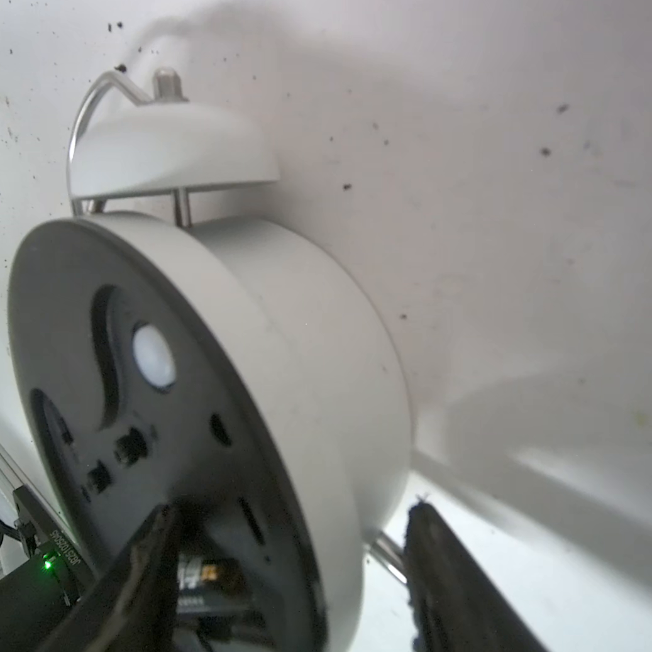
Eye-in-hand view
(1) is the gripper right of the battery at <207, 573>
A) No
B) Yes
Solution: B) Yes
